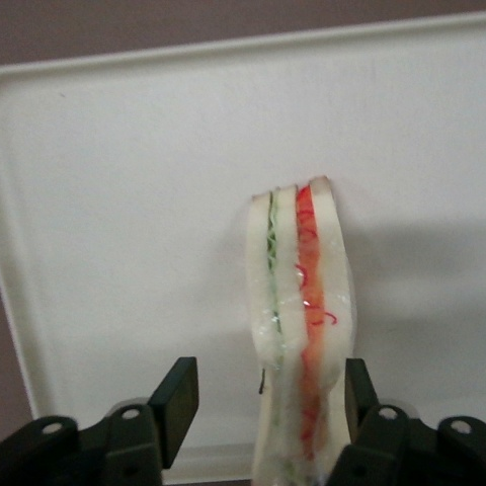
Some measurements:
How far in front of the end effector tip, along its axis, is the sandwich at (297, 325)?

1.8 cm

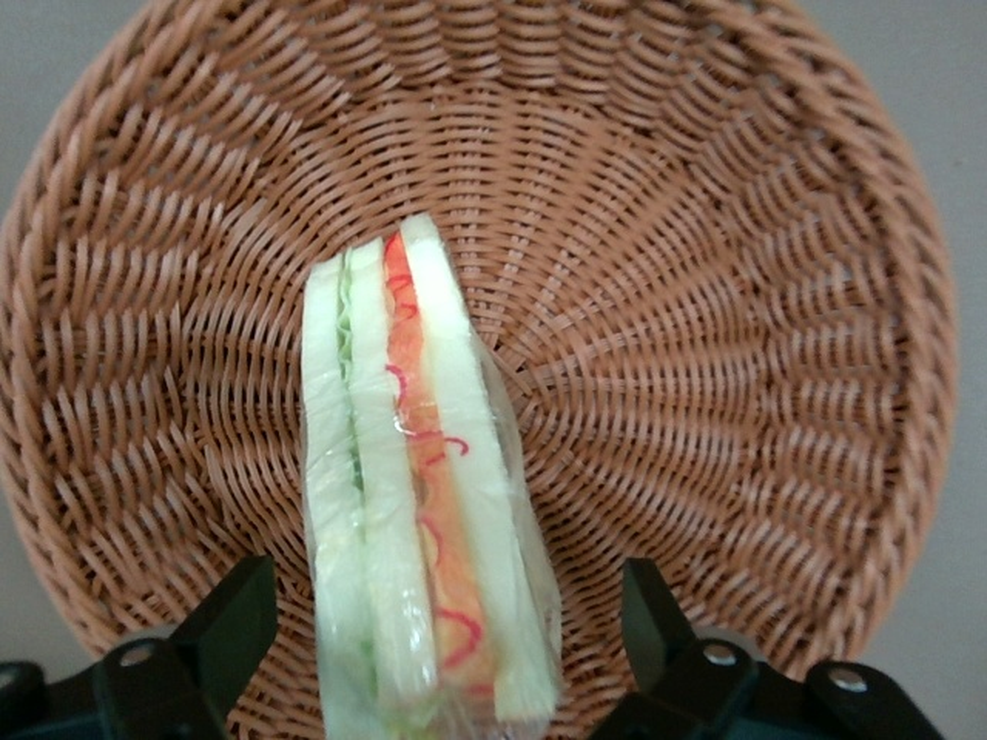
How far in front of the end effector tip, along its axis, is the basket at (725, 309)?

6.6 cm

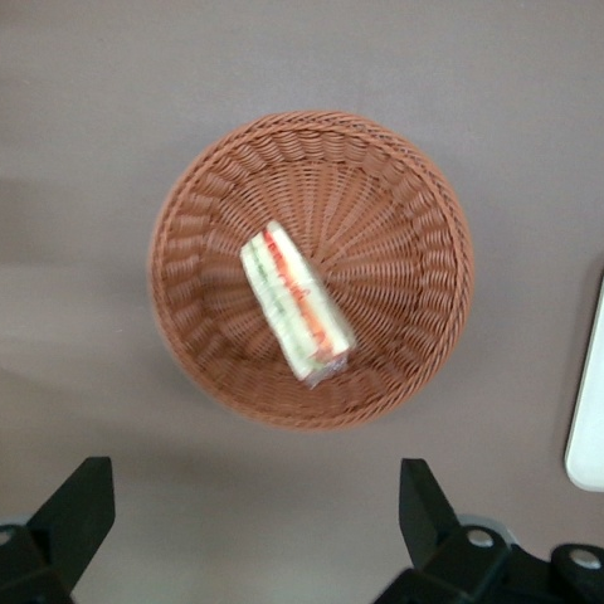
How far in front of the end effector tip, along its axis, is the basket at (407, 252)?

32.4 cm

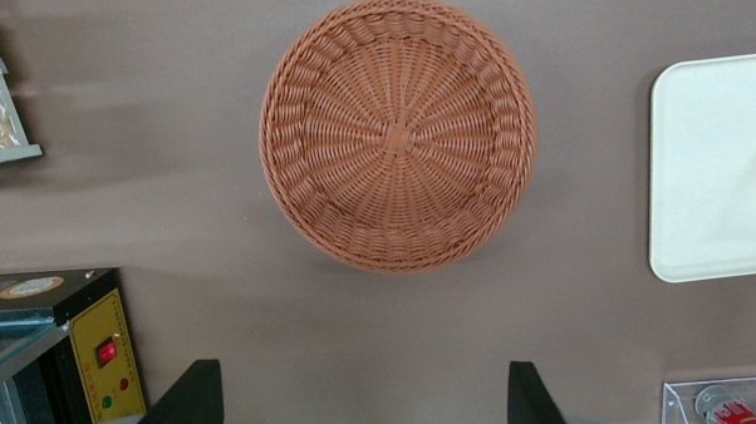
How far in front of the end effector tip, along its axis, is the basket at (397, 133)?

40.8 cm

